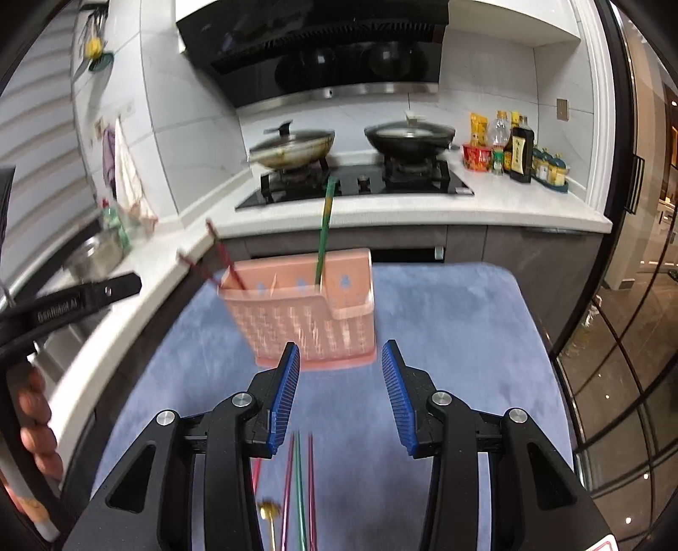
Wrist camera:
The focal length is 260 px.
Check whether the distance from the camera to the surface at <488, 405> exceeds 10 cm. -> yes
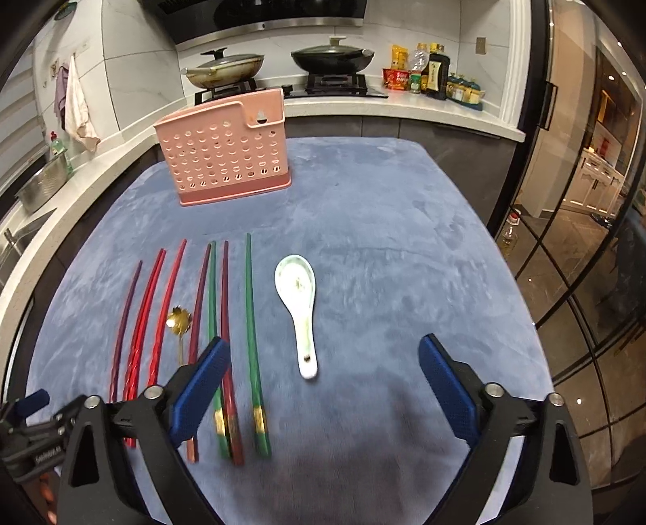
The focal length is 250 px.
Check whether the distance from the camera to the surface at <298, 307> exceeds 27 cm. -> no
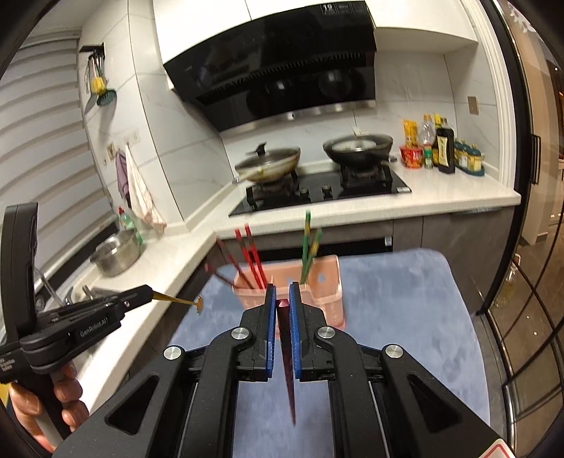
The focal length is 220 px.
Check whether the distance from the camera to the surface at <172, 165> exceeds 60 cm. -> yes
